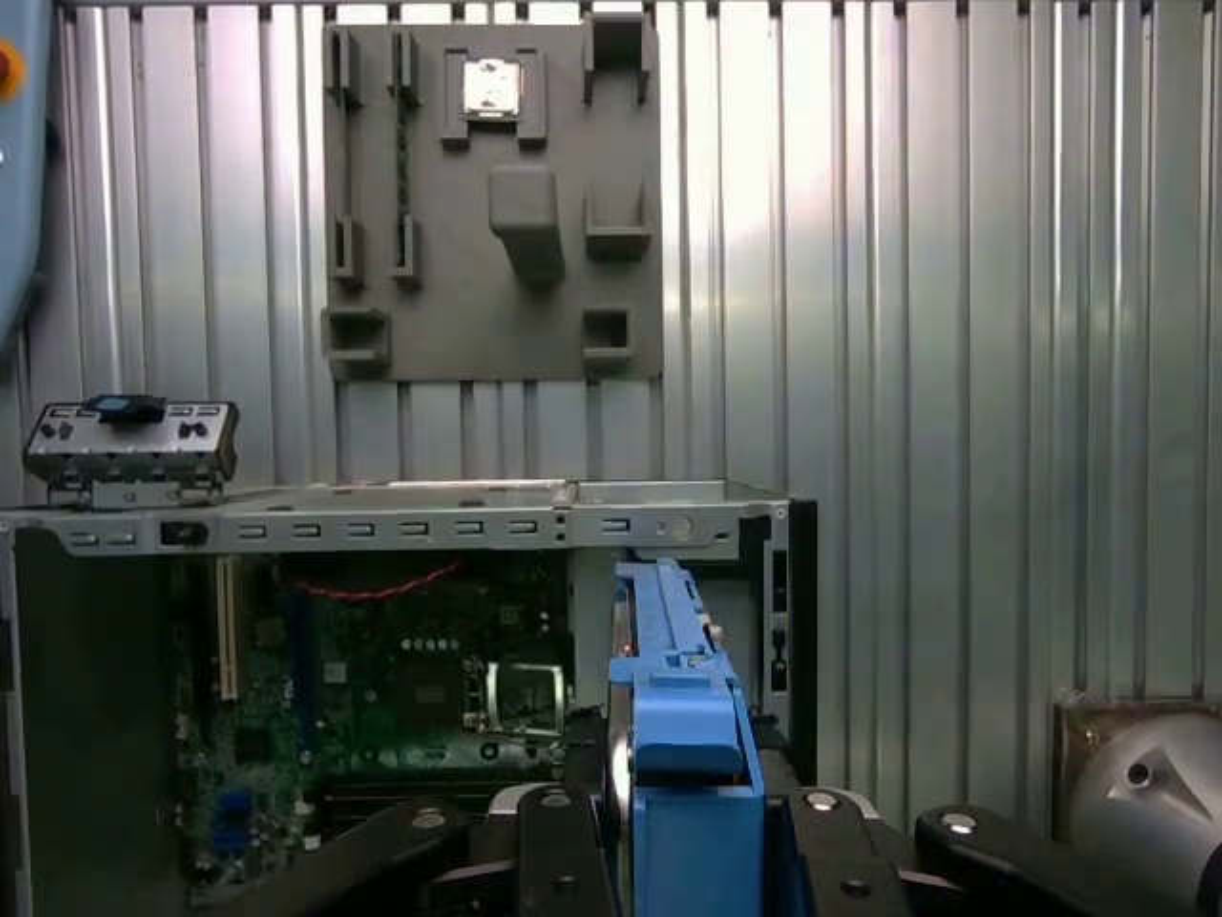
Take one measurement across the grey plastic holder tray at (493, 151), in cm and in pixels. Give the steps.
True span: about 20.1 cm
Edges: (327, 196), (659, 196)
Span in pixels = 659 - 327 = 332 px
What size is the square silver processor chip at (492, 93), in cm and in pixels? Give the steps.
True span: about 3.4 cm
Edges: (492, 60), (492, 117)
Span in pixels = 117 - 60 = 57 px
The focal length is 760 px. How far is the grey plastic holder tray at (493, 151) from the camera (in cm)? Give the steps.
Depth = focal length * true span / span in pixels = 760 * 20.1 / 332 = 46.0 cm
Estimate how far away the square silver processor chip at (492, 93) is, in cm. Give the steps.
Depth = focal length * true span / span in pixels = 760 * 3.4 / 57 = 45.3 cm
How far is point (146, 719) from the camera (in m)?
0.43
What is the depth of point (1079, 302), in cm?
48.2
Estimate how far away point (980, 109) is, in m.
0.47
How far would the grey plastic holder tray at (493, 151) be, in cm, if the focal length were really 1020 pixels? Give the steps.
Depth = focal length * true span / span in pixels = 1020 * 20.1 / 332 = 61.8 cm
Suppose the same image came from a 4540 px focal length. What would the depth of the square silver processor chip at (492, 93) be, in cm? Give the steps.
Depth = focal length * true span / span in pixels = 4540 * 3.4 / 57 = 270.8 cm
